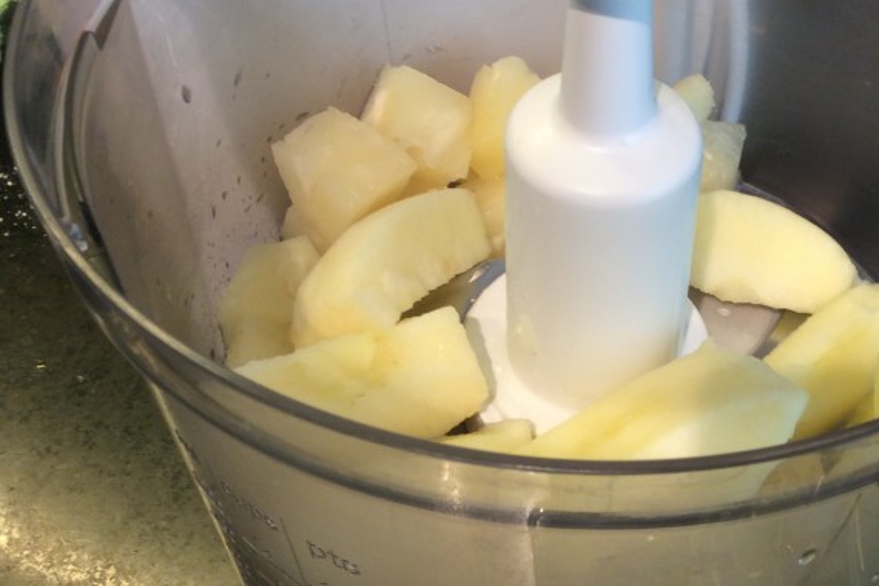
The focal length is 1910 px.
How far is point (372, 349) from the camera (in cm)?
36.7
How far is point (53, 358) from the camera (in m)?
0.437
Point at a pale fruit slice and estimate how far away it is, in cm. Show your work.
Position in the image: (680, 410)
Endpoints: (520, 451), (804, 392)
Apparent span = √((804 − 520)² + (451 − 392)²) = 290 px
Physical span ≈ 5.2 cm
Depth = focal length × physical span / apparent span = 1910 × 5.2 / 290 = 34.2 cm
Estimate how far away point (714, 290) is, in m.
0.438
